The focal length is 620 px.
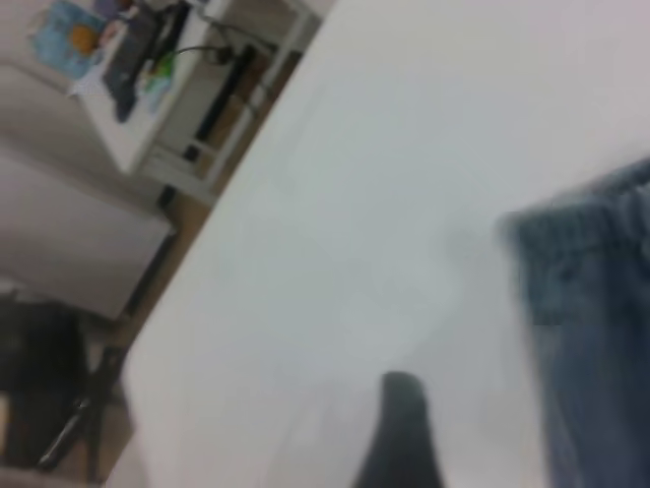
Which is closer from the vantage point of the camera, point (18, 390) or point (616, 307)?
point (616, 307)

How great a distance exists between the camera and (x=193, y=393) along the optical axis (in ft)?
1.74

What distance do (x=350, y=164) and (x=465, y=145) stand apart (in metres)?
0.12

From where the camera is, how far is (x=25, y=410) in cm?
231.9

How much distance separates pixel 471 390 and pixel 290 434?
5.77 inches

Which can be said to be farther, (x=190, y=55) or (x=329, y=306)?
(x=190, y=55)

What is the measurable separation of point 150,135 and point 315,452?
113.4 cm

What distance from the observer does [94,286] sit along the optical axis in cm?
292.6

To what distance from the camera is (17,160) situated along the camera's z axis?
8.370 ft

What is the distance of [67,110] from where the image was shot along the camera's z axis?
9.176 ft

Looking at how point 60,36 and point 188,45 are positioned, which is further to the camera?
point 60,36

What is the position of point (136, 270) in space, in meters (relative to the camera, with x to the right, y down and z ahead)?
(-0.877, 0.100, 2.971)

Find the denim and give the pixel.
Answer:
(589, 305)

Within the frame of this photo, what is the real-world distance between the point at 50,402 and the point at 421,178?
91.02 inches

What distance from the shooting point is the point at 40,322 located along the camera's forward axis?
2288 mm

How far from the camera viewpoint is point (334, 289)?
432mm

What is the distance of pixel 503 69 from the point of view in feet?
1.25

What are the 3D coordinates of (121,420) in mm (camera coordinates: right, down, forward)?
(-807, 694, 2536)
